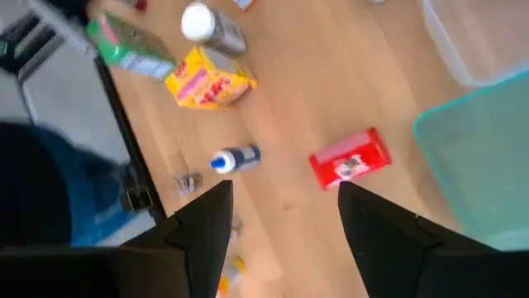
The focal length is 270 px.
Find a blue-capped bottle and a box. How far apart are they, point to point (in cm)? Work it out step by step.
Blue-capped bottle: pixel (237, 158), depth: about 36.8 cm
Box: pixel (210, 81), depth: about 33.9 cm
Offset in the image plane: about 10.3 cm
Depth offset = 36.8 - 33.9 = 2.9 cm
Total distance = sqrt(offset in the image plane^2 + depth offset^2) = sqrt(10.3^2 + 2.9^2) = 10.7 cm
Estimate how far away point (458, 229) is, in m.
0.340
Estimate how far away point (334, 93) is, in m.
0.385
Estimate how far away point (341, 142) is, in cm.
27.0
